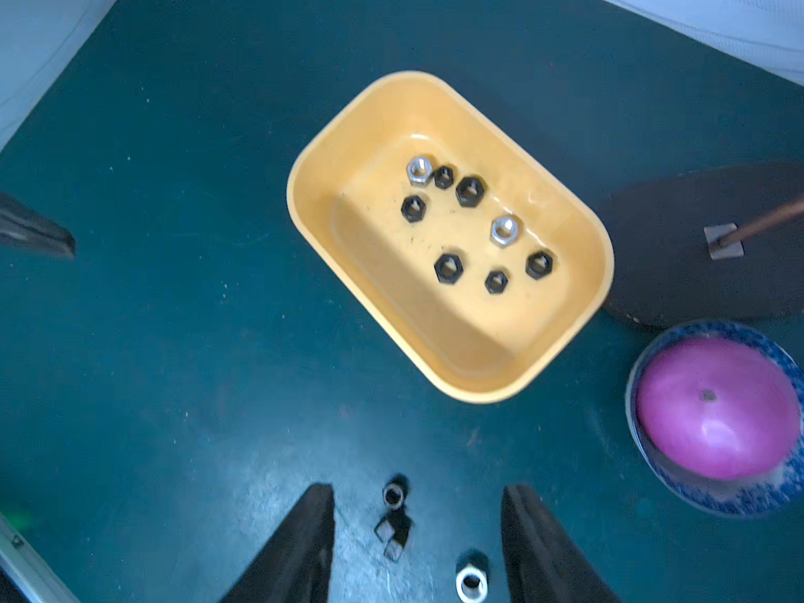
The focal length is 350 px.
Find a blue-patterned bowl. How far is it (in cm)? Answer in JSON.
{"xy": [751, 497], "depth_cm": 23.0}
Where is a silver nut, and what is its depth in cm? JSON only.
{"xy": [418, 168], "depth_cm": 34.3}
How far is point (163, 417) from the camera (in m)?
0.336
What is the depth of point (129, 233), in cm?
37.9
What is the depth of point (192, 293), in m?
0.358
